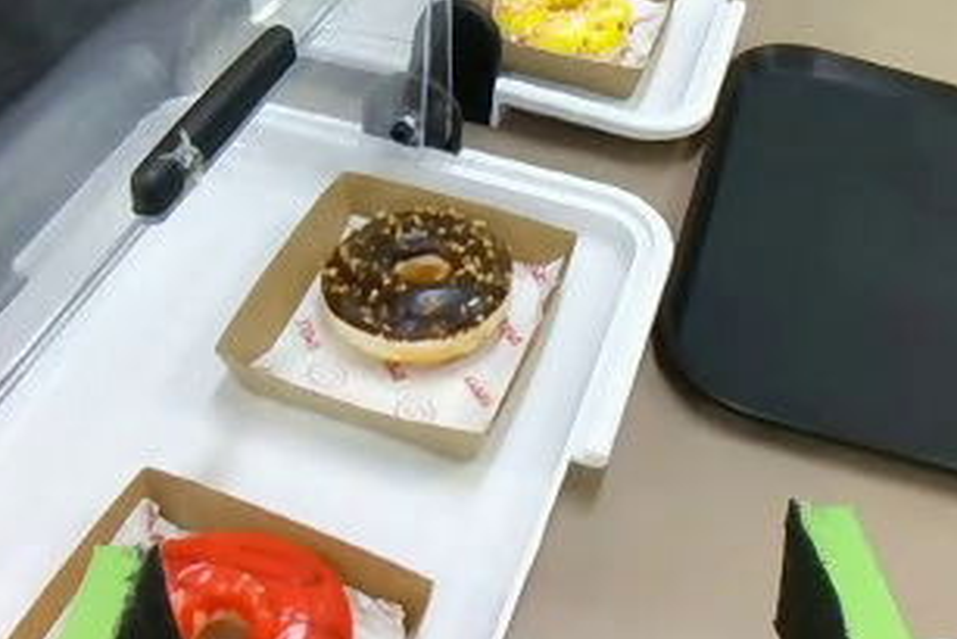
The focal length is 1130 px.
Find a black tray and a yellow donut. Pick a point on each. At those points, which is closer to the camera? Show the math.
Black tray: pixel (896, 288), depth ≈ 58.8 cm
Yellow donut: pixel (572, 10), depth ≈ 73.7 cm
Compare the depths: 58.8 < 73.7
Answer: black tray
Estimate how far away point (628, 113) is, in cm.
66.1
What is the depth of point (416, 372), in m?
0.523
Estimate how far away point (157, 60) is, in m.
0.408
